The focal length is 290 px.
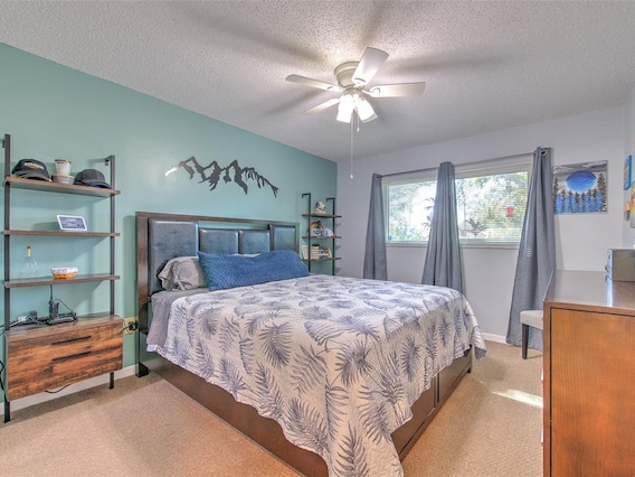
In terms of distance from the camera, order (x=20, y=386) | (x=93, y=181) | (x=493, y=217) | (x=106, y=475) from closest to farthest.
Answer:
(x=106, y=475) < (x=20, y=386) < (x=93, y=181) < (x=493, y=217)

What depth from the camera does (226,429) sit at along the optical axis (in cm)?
187

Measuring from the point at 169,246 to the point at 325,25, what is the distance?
2232 mm

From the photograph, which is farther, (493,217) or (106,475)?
(493,217)

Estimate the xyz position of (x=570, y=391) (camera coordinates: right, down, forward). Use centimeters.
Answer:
(79, 48, 93)

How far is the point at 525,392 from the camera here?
235cm

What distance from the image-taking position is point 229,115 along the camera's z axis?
318 centimetres

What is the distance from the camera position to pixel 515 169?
11.6 feet

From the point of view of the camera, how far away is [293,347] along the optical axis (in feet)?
4.69

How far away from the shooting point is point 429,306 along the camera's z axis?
203cm

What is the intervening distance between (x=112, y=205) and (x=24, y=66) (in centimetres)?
110

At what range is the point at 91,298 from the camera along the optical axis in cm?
239

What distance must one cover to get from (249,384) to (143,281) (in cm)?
160

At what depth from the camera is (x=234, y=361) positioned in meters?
1.72

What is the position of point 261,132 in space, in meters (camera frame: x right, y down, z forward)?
(-0.71, -1.33, 3.69)

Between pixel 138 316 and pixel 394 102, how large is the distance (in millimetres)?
3100

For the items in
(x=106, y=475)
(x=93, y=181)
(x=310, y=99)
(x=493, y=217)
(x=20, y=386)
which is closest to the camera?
(x=106, y=475)

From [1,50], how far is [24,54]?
0.38ft

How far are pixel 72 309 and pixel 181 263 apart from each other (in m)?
0.86

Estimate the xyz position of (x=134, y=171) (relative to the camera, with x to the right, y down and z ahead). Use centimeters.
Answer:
(-167, -61, 265)

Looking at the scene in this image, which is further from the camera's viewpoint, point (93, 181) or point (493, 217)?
point (493, 217)

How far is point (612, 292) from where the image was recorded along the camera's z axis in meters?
1.19

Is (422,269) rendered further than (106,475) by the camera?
Yes
